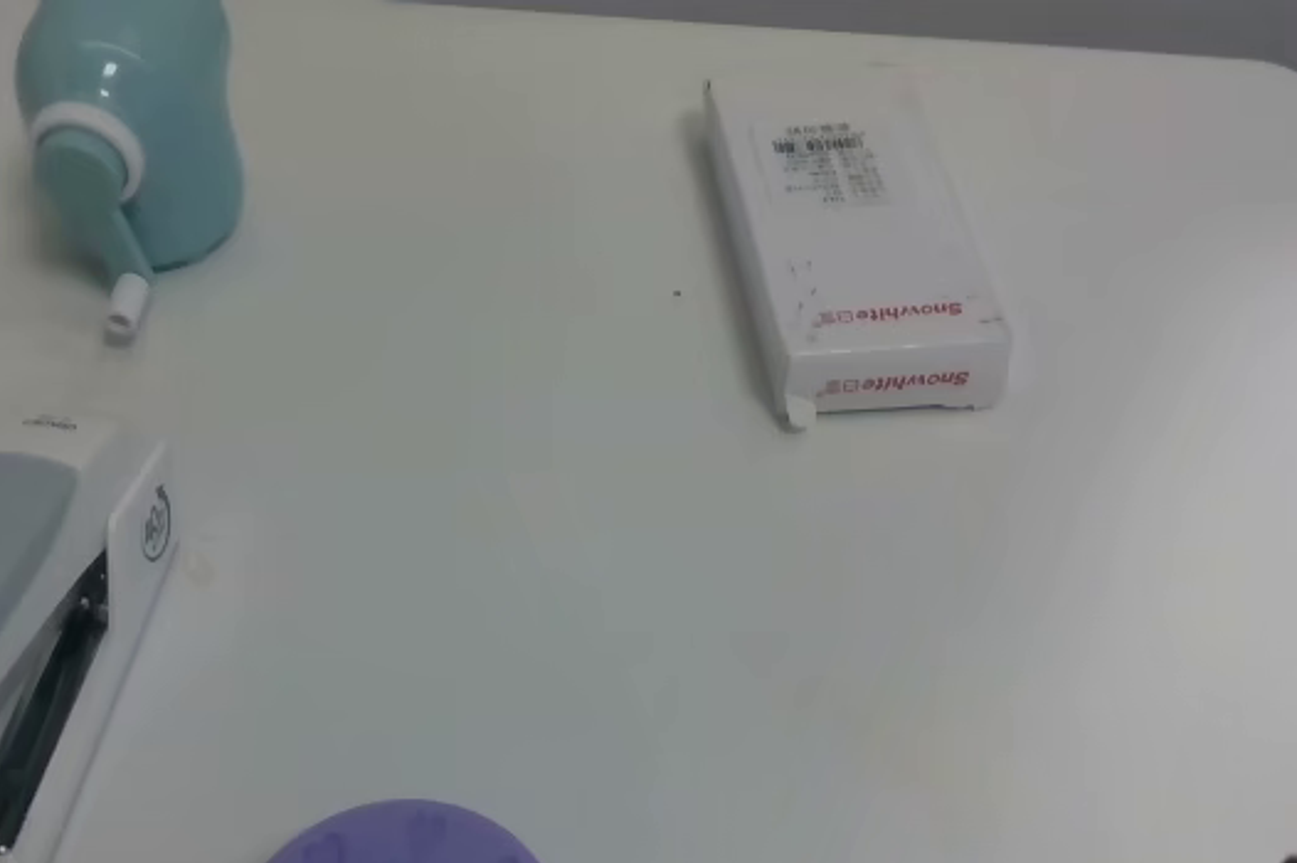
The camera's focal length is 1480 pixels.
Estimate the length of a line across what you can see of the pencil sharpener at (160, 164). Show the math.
Actual size ≈ 7.3 cm
Endpoints: (33, 176), (237, 157)
Size in the image = √((237 - 33)² + (176 - 157)²) = 205 px
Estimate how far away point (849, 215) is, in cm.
51.4
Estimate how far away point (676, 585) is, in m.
0.456
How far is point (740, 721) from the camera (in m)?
0.426
